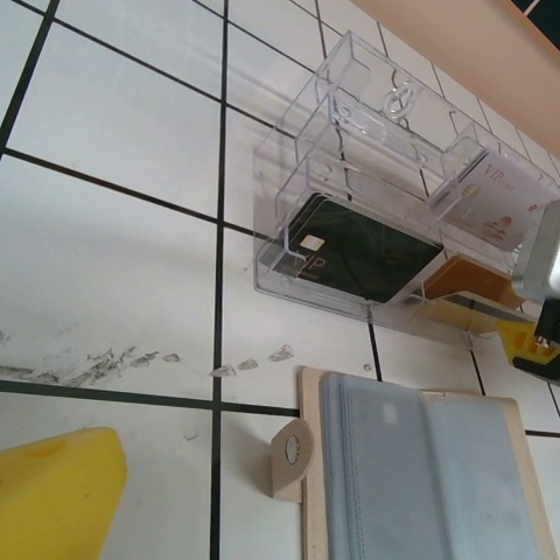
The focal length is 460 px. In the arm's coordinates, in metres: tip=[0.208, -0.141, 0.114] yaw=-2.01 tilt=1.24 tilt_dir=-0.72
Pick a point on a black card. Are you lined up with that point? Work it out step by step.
Black card: pixel (354, 250)
Where the gripper would land if lowered vertically: (156, 530)
Offset right in the image ≈ 0.060 m
Offset up in the image ≈ 0.140 m
Image right, in the arm's axes = (cos(yaw), sin(yaw)) = (cos(-2.01), sin(-2.01)) = (-0.425, -0.905)
Image up, in the arm's axes = (-sin(yaw), cos(yaw)) = (0.905, -0.425)
Move = offset right × image right + offset up × image up = 0.060 × (-0.425, -0.905) + 0.140 × (0.905, -0.425) = (0.101, -0.114) m
Goal = tip + move = (0.208, -0.141) + (0.101, -0.114) = (0.309, -0.255) m
Length of the move = √(0.101² + (-0.114)²) = 0.152 m
Lined up (within 0.02 m)? 0.152 ≥ 0.02, so no
